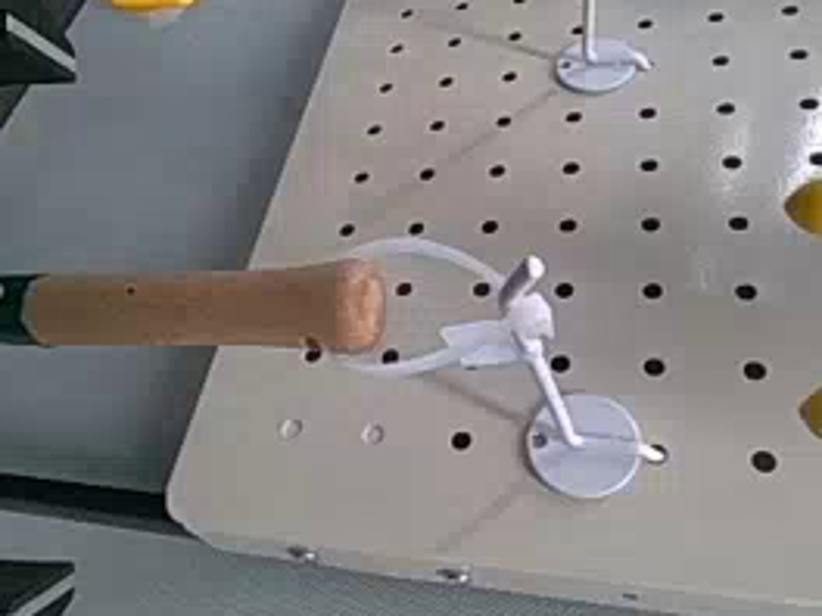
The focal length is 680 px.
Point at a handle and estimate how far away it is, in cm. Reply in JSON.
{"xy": [312, 306], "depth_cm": 13.7}
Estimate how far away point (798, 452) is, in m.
0.188
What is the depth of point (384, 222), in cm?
27.1
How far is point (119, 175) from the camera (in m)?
0.393
